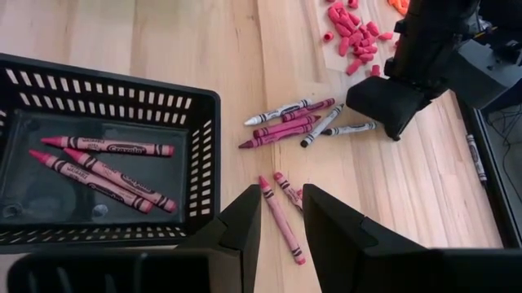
1. Is it wrong to say the silvery-grey crayon at 312,135 isn't to the left of the pinkish crayon at 90,162?
no
2. Zoomed in at the bottom of this image and scrolling up, which of the silvery-grey crayon at 312,135 or the pinkish-red crayon at 278,214 comes into view first?
the pinkish-red crayon
3. Which direction, right or left in the image, do you nudge the pinkish-red crayon at 278,214 to move it farther from the pinkish crayon at 90,162?
right
